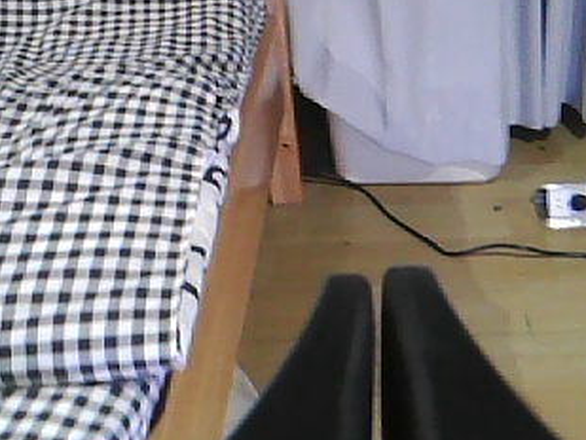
The point at column 275, row 18 appears at a camera distance of 1.6 m.
The point at column 569, row 164 appears at a camera distance of 1.9 m.
The point at column 423, row 23 appears at a camera distance of 1.7 m.
